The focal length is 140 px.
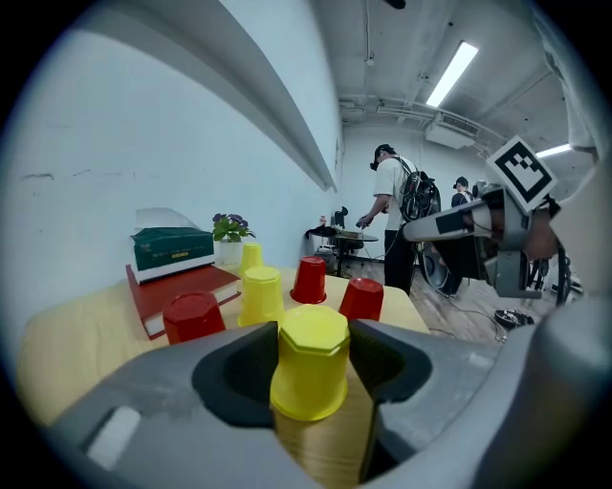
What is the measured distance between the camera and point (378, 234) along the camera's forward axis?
2.89 meters

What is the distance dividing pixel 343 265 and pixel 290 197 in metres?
1.93

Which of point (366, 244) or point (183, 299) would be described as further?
point (366, 244)

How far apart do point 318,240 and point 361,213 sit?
1302 millimetres

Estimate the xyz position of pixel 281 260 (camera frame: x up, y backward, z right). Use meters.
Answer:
(-0.086, -1.084, -0.220)

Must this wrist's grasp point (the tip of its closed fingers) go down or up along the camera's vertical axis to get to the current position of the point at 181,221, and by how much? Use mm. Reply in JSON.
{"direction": "up", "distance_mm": 110}

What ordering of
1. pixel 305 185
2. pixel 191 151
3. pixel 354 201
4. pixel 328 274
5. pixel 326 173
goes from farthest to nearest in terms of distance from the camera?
1. pixel 354 201
2. pixel 328 274
3. pixel 326 173
4. pixel 305 185
5. pixel 191 151

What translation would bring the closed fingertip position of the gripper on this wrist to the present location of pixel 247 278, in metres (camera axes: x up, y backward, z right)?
(0.018, -0.053, -0.084)

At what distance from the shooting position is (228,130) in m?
0.42

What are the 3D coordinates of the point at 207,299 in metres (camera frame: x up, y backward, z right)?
(-0.044, -0.106, -0.090)

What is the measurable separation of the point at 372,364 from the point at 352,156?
3.44 m

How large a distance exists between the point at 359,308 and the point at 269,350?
0.12 meters

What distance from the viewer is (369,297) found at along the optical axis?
168 millimetres

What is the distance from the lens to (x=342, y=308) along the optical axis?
0.20 m

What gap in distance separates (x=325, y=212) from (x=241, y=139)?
2.02 metres

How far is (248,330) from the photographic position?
0.08m

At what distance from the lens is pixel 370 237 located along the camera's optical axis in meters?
1.51

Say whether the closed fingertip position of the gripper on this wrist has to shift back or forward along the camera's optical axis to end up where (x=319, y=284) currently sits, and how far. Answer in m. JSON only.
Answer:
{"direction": "forward", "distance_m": 0.143}

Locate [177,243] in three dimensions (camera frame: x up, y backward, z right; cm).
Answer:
(1.1, -20.4, -23.8)

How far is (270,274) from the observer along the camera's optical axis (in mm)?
177

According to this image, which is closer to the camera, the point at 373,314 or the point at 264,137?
the point at 373,314

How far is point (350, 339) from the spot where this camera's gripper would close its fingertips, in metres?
0.03

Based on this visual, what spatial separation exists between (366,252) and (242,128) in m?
3.03

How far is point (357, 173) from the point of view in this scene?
2.75 metres

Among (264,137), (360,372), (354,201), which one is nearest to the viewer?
(360,372)

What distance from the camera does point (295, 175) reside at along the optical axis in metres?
1.11

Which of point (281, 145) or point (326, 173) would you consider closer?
point (281, 145)
